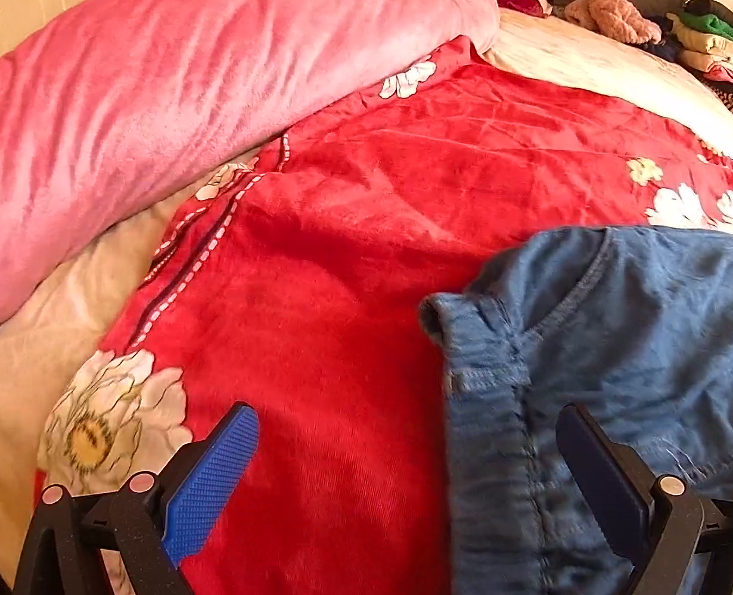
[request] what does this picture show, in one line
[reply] A gripper over a red floral cloth with a blue denim garment on it, next to a pink plush roll.
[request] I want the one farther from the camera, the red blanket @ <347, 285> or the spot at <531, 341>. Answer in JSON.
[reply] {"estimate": "red blanket @ <347, 285>"}
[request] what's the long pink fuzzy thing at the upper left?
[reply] It looks like a long pink plush pillow or bolster.
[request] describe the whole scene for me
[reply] A red floral cloth is spread over a beige surface, with a blue denim garment lying on it at the right and a long pink plush roll at the upper left. Piles of clothes in various colours sit in the top right corner. Two black gripper fingers with blue pads come in from the bottom.
